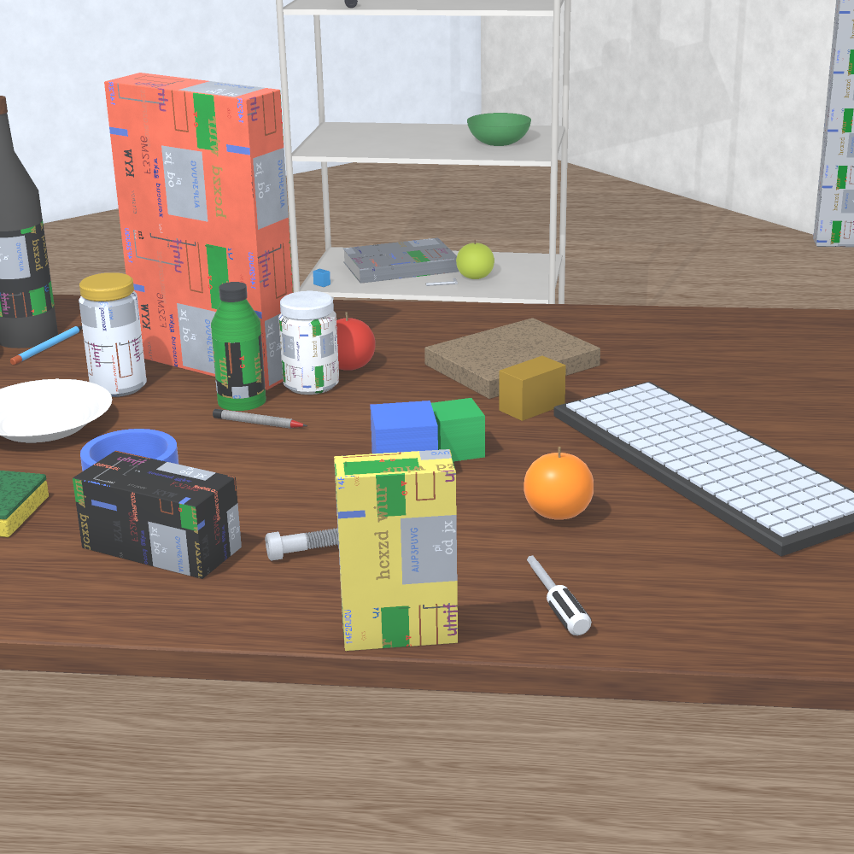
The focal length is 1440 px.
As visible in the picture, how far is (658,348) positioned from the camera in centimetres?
174.0

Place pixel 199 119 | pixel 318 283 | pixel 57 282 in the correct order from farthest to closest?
pixel 57 282, pixel 318 283, pixel 199 119

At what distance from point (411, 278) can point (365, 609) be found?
1.978 meters

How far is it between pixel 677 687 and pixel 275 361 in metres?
0.695

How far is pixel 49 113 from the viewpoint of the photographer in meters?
4.425

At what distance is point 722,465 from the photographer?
141.4 cm

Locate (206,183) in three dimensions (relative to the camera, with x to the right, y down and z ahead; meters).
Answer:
(-0.243, -0.268, 1.582)

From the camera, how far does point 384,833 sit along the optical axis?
191.9cm

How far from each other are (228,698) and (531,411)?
882mm

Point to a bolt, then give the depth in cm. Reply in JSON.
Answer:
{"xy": [298, 542], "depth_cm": 129.1}

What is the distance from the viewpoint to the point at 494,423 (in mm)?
1554

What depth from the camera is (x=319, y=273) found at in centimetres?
302.2

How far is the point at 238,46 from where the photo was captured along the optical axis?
15.519 feet

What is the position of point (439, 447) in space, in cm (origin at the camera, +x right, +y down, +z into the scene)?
(1.3, 2.1, 146.6)

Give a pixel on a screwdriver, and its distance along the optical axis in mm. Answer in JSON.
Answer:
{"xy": [563, 602], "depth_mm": 1183}

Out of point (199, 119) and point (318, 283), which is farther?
point (318, 283)

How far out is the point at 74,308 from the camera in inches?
75.17

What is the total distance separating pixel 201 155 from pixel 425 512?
0.632 m

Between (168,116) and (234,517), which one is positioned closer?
(234,517)
